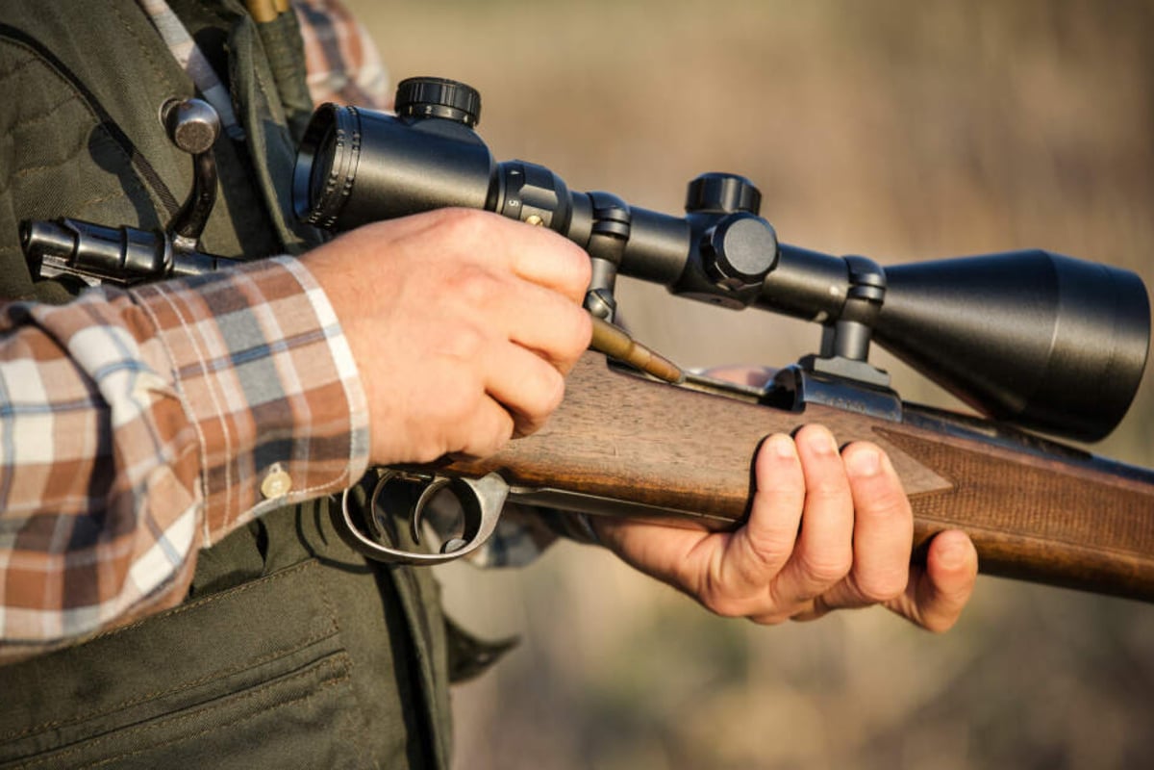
Please, the length of the scope turret cap at <439, 99>? (in mm) A rough figure will do.
Answer: 30
Determine the length of the black rifle scope at <738, 262>. (in mm) A rough figure will do.
Answer: 358
Find the distance between the black rifle scope at <738, 262> and the camera. (in mm) A rough figure will do.
Answer: 552
